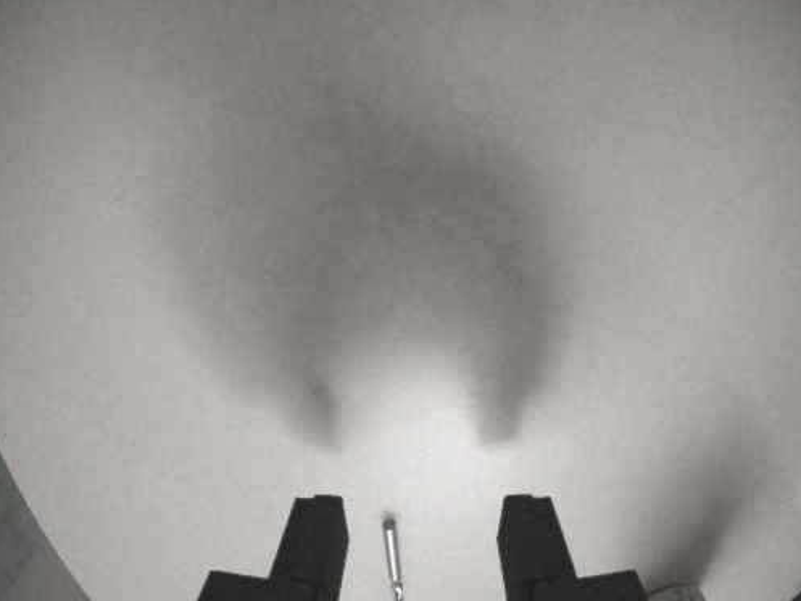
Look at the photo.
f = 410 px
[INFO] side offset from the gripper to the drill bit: left: 0.3in
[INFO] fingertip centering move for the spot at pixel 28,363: left: 5.7in / up: 1.2in
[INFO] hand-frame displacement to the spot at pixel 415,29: left: 0.1in / up: 4.5in / forward: 1.0in
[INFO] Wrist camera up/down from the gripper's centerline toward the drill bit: down
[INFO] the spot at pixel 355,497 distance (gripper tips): 1.3in
